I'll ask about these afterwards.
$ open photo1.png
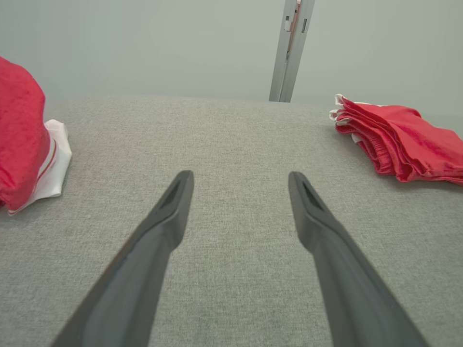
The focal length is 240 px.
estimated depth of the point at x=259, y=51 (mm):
681
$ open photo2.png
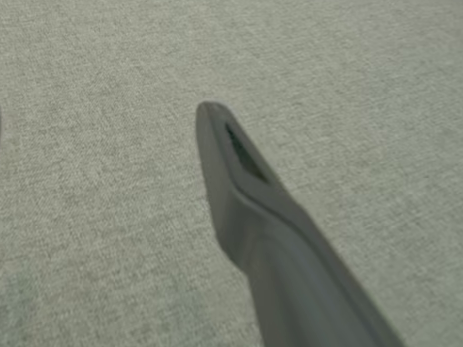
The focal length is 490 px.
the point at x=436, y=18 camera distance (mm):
330
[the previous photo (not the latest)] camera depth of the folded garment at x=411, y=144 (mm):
264
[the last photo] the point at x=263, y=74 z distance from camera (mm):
234
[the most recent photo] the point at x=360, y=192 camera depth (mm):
203
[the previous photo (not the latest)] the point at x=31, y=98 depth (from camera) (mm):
202
